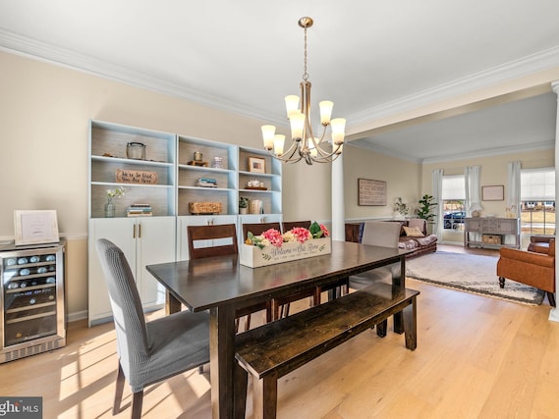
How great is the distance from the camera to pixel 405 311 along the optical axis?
2068 millimetres

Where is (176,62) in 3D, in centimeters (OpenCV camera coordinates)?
(-107, -153, 274)

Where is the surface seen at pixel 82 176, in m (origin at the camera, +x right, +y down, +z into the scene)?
(-2.01, -0.34, 2.73)

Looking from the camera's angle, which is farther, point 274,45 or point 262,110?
point 262,110

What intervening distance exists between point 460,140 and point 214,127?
221 inches

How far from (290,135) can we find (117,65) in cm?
253

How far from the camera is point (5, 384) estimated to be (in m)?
1.76

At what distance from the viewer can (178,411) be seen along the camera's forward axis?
1524 mm

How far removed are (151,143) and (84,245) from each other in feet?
4.32

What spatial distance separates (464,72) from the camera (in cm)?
278

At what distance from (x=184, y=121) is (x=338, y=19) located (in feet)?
7.15

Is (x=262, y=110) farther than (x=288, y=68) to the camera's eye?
Yes

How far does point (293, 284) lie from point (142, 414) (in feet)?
3.76

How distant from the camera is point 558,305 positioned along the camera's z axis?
2.50m

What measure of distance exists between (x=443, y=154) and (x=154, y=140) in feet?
25.1

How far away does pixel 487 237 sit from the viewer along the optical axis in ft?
22.0

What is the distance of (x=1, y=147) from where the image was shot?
239 centimetres

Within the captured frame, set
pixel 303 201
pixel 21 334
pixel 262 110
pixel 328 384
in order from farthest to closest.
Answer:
pixel 303 201
pixel 262 110
pixel 21 334
pixel 328 384

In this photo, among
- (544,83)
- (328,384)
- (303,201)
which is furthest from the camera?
(303,201)

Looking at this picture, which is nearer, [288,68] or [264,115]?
[288,68]

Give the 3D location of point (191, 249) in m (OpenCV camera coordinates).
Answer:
(-0.71, 0.33, 2.14)

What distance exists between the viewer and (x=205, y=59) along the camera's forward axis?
268 cm

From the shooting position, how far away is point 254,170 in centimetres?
385
